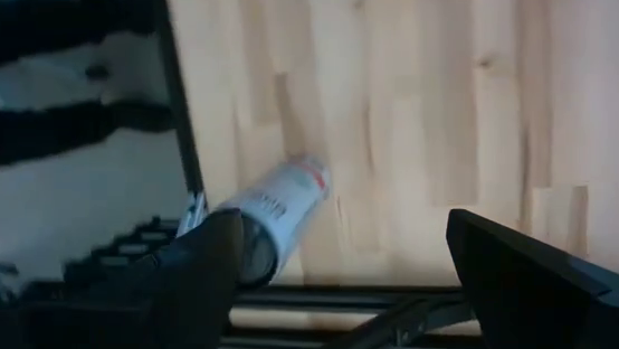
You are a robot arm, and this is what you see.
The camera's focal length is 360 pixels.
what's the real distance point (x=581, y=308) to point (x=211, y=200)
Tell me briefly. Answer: I get 373 millimeters.
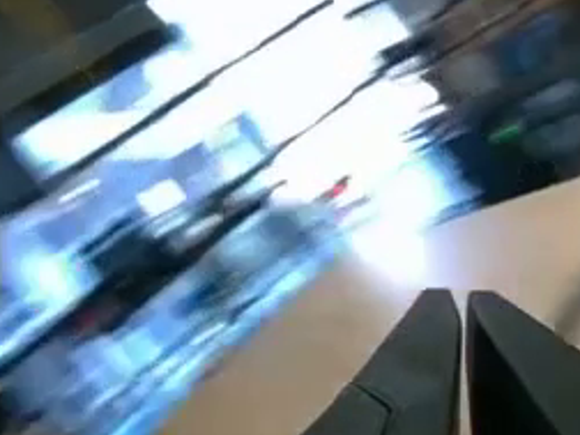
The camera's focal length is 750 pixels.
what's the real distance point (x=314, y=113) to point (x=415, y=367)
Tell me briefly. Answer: I get 4055 millimeters.
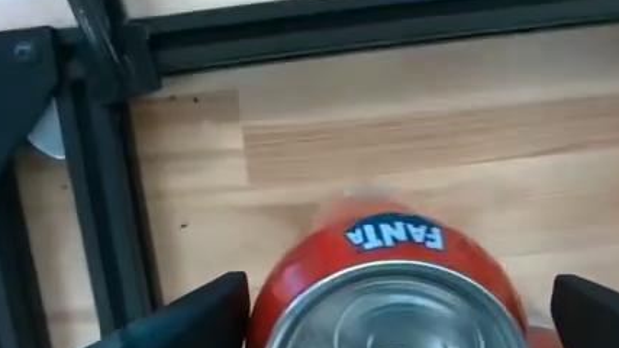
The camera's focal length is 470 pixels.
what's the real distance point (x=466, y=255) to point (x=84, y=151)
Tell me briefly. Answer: I get 161 millimeters.
